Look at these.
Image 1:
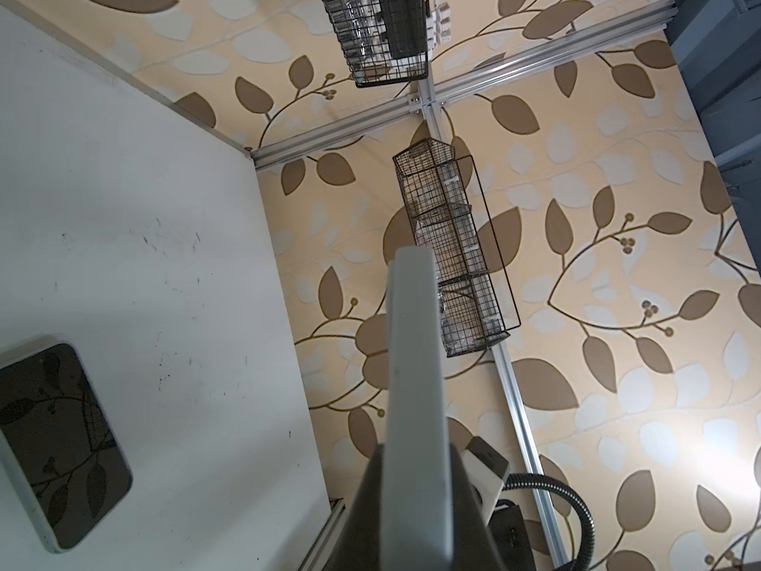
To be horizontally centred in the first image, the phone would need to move right.
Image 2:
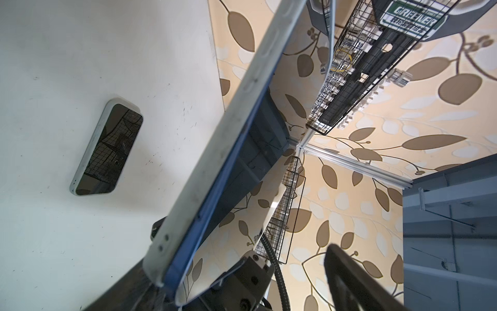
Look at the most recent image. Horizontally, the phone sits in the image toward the left.
